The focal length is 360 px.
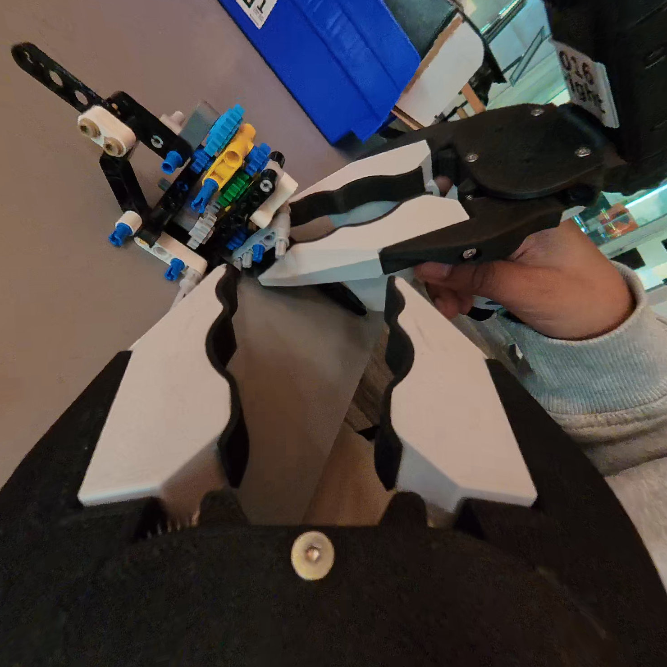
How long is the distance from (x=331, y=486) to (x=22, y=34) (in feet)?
0.81

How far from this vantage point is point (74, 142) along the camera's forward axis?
14.3 centimetres

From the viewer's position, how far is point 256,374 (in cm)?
16.6

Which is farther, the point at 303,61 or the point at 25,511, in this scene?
the point at 303,61

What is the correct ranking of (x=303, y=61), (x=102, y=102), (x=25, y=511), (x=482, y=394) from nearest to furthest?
(x=25, y=511), (x=482, y=394), (x=102, y=102), (x=303, y=61)

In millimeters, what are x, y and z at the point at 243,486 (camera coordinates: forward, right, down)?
(141, -35, 58)

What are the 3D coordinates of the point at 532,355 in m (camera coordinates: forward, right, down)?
(0.233, 0.123, 0.013)

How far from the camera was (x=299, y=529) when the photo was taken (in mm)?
55

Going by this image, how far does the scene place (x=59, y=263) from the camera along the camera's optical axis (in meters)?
0.12

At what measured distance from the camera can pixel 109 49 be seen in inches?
7.04

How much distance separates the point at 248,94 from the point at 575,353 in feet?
0.94

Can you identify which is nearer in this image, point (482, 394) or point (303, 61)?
point (482, 394)

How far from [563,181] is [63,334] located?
19.2 centimetres

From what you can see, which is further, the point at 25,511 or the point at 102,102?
the point at 102,102

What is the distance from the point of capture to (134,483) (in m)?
0.06

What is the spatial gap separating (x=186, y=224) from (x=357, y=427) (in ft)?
4.00

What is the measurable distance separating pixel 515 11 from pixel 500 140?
3.12 metres

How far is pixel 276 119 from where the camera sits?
0.28 meters

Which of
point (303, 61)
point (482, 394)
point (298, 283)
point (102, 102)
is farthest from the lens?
point (303, 61)

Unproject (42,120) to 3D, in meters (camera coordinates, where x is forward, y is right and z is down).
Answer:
(0.137, -0.118, -0.086)

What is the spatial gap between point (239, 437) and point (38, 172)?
0.443 ft

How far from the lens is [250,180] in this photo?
0.473 feet

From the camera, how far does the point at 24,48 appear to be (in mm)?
99
